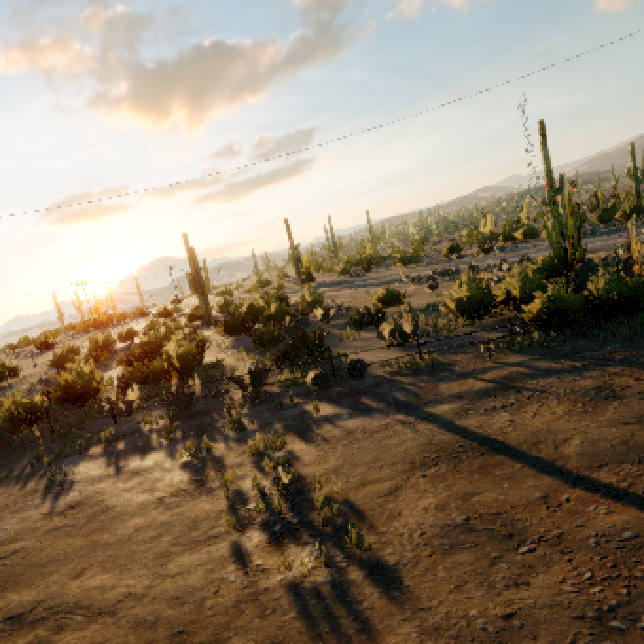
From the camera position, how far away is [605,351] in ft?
53.2

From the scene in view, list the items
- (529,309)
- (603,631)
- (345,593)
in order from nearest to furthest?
1. (603,631)
2. (345,593)
3. (529,309)

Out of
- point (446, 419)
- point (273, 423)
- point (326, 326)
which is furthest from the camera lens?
point (326, 326)

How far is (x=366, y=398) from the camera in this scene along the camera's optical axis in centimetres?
1627

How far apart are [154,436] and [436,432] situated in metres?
8.78

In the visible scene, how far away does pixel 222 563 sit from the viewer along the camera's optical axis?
27.6 feet

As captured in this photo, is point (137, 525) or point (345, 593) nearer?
point (345, 593)

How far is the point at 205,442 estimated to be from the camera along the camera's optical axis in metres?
14.3

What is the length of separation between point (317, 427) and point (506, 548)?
299 inches

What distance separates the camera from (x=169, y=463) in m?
14.2

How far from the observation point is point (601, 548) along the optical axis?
7014 mm

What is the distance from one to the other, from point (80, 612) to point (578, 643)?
20.5ft

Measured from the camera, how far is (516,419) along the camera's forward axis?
12279mm

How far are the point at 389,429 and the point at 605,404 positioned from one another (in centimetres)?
416

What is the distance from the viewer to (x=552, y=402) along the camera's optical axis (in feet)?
41.9

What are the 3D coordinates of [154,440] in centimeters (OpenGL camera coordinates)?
(-486, -349, -1672)

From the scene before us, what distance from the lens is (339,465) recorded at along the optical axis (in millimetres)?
11654

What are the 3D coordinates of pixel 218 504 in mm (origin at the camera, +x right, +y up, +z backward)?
(-1950, -3466, -10811)

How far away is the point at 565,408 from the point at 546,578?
6141 millimetres

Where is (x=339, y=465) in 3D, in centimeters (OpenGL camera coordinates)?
(31, -287, -1165)

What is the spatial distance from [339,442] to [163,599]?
6.07 meters

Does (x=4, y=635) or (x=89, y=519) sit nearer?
(x=4, y=635)

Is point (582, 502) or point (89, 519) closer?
point (582, 502)
